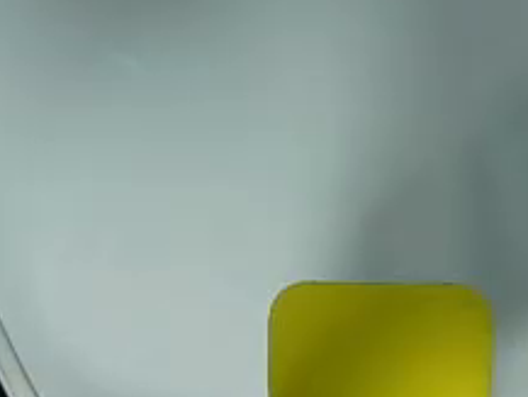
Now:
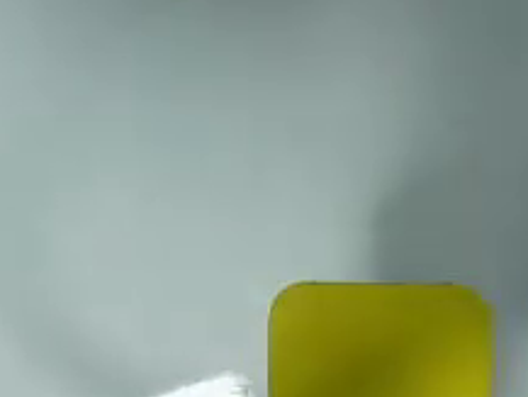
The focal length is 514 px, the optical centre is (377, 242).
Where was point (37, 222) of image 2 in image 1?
[160, 80]
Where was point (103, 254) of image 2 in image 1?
[245, 84]
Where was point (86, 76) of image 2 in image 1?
out of view
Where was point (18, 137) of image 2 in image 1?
[122, 17]
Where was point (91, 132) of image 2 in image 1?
out of view
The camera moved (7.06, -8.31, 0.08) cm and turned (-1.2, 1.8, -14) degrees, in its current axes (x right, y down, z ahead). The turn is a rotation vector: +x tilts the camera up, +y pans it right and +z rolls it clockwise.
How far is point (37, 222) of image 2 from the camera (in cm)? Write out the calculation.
Match in image 1: (160, 80)
Lens distortion: too large to triangulate
Depth by eye ≈ 18.7 cm
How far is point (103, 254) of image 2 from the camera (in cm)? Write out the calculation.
Match in image 1: (245, 84)
Lens distortion: too large to triangulate
Depth by eye ≈ 18.8 cm
